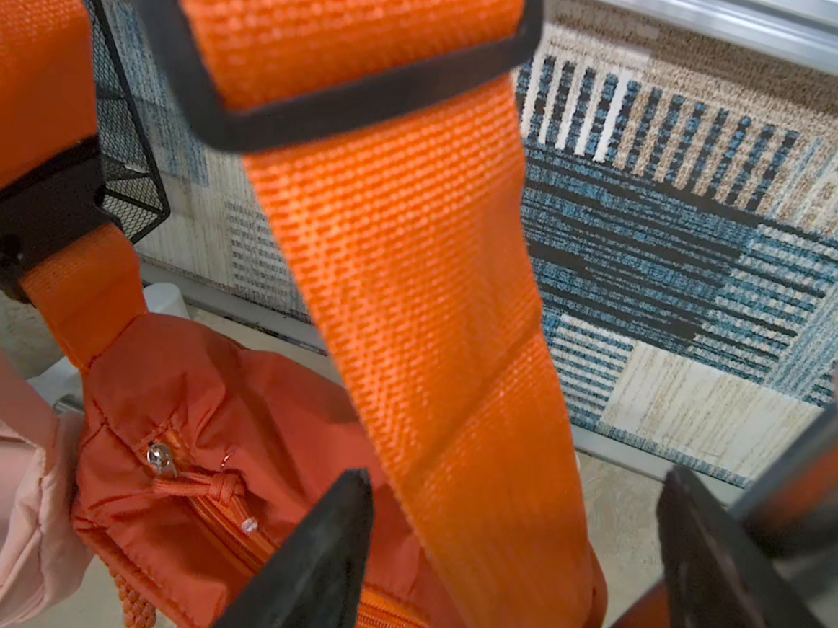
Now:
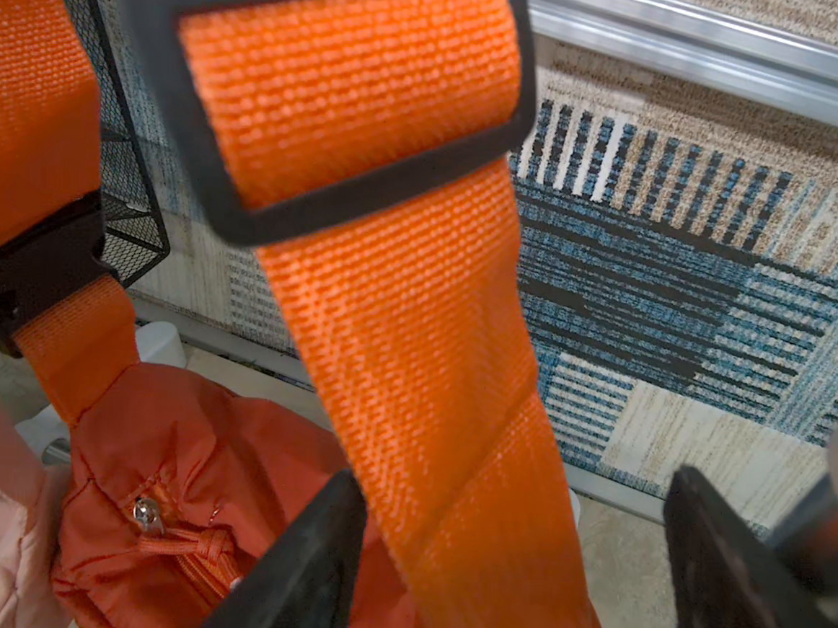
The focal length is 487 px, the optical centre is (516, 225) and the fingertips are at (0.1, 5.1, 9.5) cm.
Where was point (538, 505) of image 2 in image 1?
[540, 446]
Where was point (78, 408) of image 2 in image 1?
[88, 355]
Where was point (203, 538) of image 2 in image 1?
[214, 481]
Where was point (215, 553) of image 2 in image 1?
[227, 495]
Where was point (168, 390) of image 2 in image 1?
[176, 340]
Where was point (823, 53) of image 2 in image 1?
[836, 2]
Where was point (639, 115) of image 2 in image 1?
[643, 72]
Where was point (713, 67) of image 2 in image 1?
[723, 17]
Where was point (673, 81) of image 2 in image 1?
[679, 35]
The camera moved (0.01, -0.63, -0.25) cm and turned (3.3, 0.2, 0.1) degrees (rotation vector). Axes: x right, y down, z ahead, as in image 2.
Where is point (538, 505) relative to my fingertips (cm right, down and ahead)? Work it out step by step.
In image 1: (540, 446)
Lens distortion: small, but non-square pixels can throw off triangulation
Depth by eye ≈ 10.3 cm
Right of the camera ≈ 0.5 cm
Down from the camera ≈ 5.5 cm
From the fingertips = (right, down, depth) − fingertips = (0.5, 5.5, 10.3) − (0.1, 5.1, 9.5) = (0.4, 0.4, 0.8) cm
Between the fingers? yes
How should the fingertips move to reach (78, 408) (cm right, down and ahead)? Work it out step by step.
In image 1: (88, 355)
Lens distortion: small, but non-square pixels can throw off triangulation
Depth by eye ≈ 21.9 cm
Right of the camera ≈ -19.8 cm
Down from the camera ≈ 7.7 cm
From the fingertips = (right, down, depth) − fingertips = (-19.8, 7.7, 21.9) − (0.1, 5.1, 9.5) = (-19.9, 2.6, 12.4) cm
Between the fingers? no
